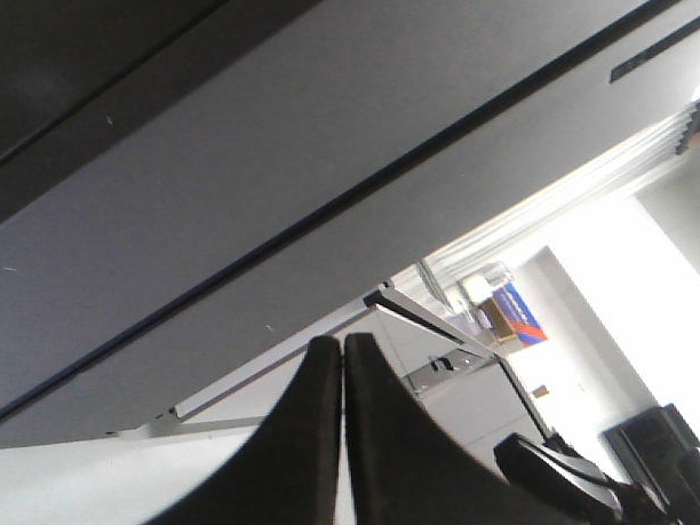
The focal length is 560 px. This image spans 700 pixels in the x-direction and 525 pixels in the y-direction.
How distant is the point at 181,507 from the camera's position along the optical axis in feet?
0.21

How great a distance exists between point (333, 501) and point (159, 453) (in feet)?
6.38

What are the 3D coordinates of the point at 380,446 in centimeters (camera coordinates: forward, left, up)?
(7.7, -0.4, -2.5)

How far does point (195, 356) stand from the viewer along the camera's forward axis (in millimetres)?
1318

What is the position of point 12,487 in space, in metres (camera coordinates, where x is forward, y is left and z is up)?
(1.317, 0.773, -0.514)

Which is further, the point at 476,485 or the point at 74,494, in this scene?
the point at 74,494

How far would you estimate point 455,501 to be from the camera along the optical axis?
64 millimetres

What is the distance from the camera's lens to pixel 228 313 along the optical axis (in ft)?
3.80

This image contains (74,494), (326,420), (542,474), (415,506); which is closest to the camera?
(415,506)

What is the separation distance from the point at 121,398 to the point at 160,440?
51.7 cm

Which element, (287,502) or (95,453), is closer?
(287,502)

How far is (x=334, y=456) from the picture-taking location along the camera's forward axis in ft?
0.25

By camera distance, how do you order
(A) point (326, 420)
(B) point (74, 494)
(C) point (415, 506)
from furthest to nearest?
(B) point (74, 494) → (A) point (326, 420) → (C) point (415, 506)

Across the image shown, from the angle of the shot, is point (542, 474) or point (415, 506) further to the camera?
point (542, 474)

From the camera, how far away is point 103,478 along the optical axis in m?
1.58

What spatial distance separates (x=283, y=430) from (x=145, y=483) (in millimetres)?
1843

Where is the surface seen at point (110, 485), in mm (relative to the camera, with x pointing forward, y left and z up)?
(1587, 657, -610)

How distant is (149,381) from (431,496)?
138.9 centimetres

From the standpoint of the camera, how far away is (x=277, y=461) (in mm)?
74

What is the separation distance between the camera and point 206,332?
3.969 feet

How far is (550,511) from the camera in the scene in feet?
0.20
